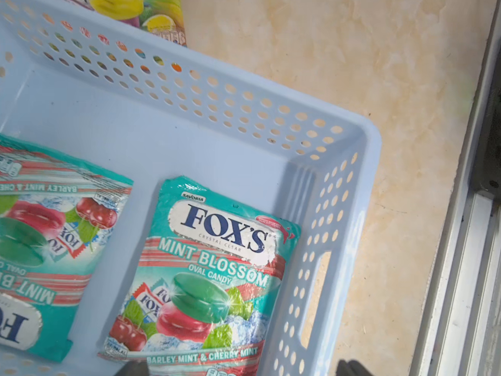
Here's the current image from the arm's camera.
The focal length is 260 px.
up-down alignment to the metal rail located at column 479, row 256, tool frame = down by 0.062 m
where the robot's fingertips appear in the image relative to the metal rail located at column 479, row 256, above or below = below
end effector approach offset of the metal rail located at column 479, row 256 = 0.160 m
